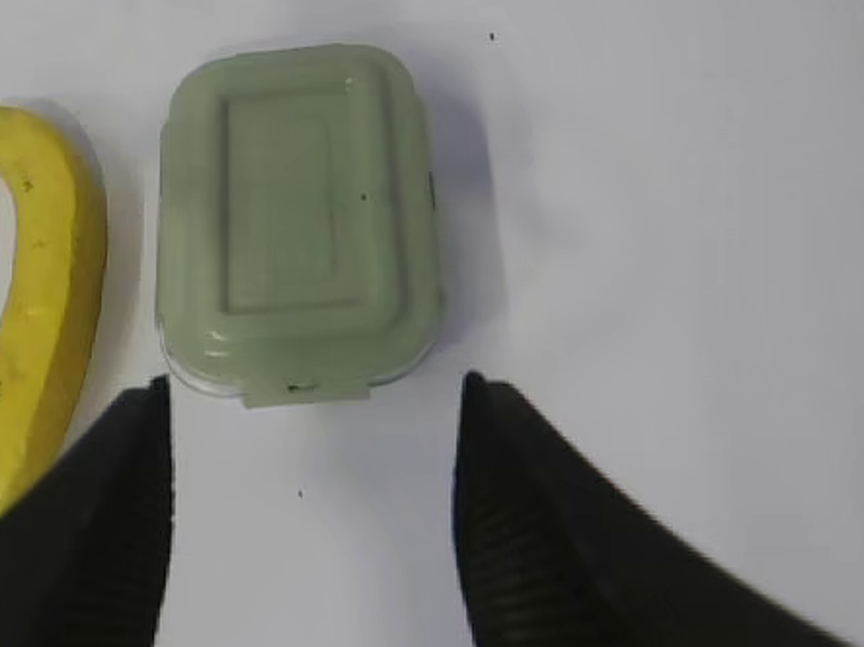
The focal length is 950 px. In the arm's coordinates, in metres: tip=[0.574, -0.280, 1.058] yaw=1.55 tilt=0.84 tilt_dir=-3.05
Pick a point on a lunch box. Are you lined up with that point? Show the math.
Lunch box: pixel (299, 213)
Where the gripper would land if lowered straight down: (380, 584)
Gap right in the picture ≈ -0.024 m
Gap up in the picture ≈ 0.129 m
Picture right, in the arm's axes = (cos(yaw), sin(yaw)) = (cos(1.55), sin(1.55)) = (0.021, 1.000)
Picture up, in the arm's axes = (-sin(yaw), cos(yaw)) = (-1.000, 0.021)
Move = gap right × picture right + gap up × picture up = -0.024 × (0.021, 1.000) + 0.129 × (-1.000, 0.021) = (-0.130, -0.021) m
New position = tip + move = (0.574, -0.280) + (-0.130, -0.021) = (0.444, -0.301) m
Length of the move = √((-0.130)² + (-0.021)²) = 0.132 m
Lined up (within 0.02 m)? 0.132 ≥ 0.02, so no
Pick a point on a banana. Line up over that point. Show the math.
Banana: pixel (38, 303)
Where the gripper would land if lowered straight down: (380, 584)
Gap right in the picture ≈ -0.130 m
Gap up in the picture ≈ 0.105 m
Picture right, in the arm's axes = (cos(yaw), sin(yaw)) = (cos(1.55), sin(1.55)) = (0.021, 1.000)
Picture up, in the arm's axes = (-sin(yaw), cos(yaw)) = (-1.000, 0.021)
Move = gap right × picture right + gap up × picture up = -0.130 × (0.021, 1.000) + 0.105 × (-1.000, 0.021) = (-0.108, -0.128) m
New position = tip + move = (0.574, -0.280) + (-0.108, -0.128) = (0.466, -0.408) m
Length of the move = √((-0.108)² + (-0.128)²) = 0.167 m
Already lined up (within 0.02 m)? 0.167 ≥ 0.02, so no
